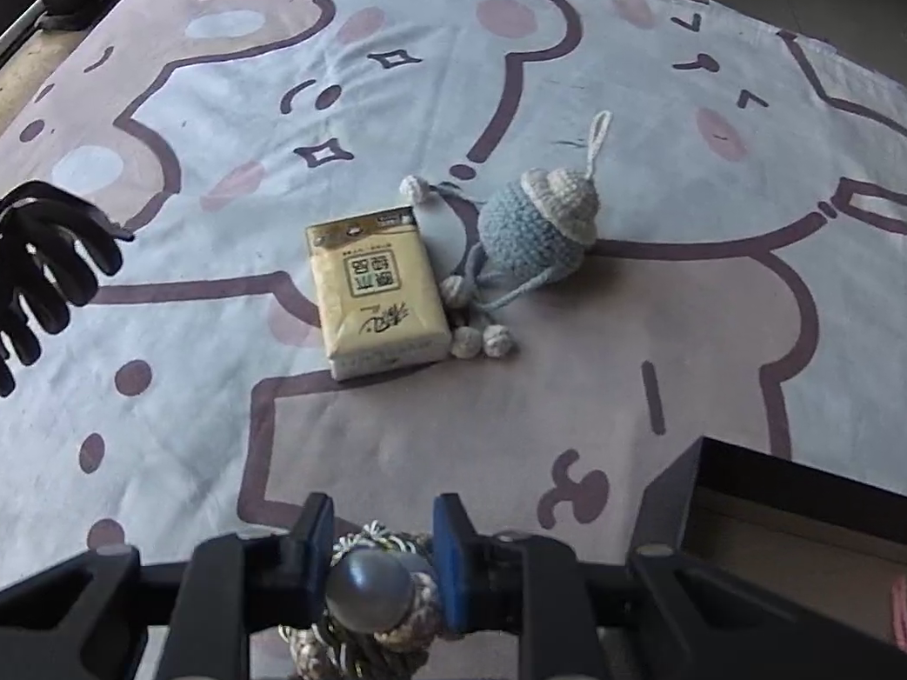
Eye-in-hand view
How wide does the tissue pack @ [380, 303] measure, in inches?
2.1
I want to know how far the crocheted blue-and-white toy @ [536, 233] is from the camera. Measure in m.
0.282
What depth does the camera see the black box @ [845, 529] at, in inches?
8.7
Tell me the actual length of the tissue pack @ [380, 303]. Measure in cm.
7.8
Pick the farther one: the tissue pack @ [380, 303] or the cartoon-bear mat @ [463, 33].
cartoon-bear mat
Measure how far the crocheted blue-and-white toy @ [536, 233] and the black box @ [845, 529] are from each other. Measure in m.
0.194
